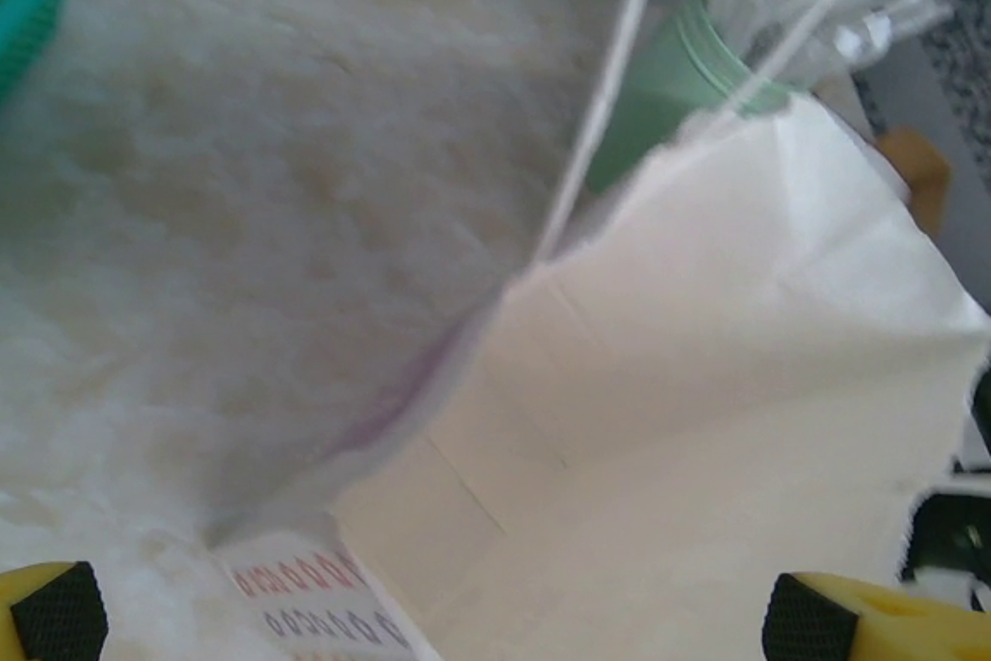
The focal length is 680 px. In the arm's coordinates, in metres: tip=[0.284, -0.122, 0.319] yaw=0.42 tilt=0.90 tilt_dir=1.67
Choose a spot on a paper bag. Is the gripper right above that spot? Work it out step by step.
Paper bag: at (709, 401)
Going straight down, the gripper lands at: (215, 616)
Error right in the image ≈ 0.196 m
Error up in the image ≈ 0.096 m
Image right, in the arm's axes = (cos(yaw), sin(yaw)) = (cos(0.42), sin(0.42)) = (0.913, 0.408)
Image up, in the arm's axes = (-sin(yaw), cos(yaw)) = (-0.408, 0.913)
Move = error right × image right + error up × image up = 0.196 × (0.913, 0.408) + 0.096 × (-0.408, 0.913) = (0.140, 0.168) m
New position = tip + move = (0.284, -0.122) + (0.140, 0.168) = (0.424, 0.046) m
Distance to move = √(0.140² + 0.168²) = 0.219 m
Lined up (within 0.02 m)? 0.219 ≥ 0.02, so no
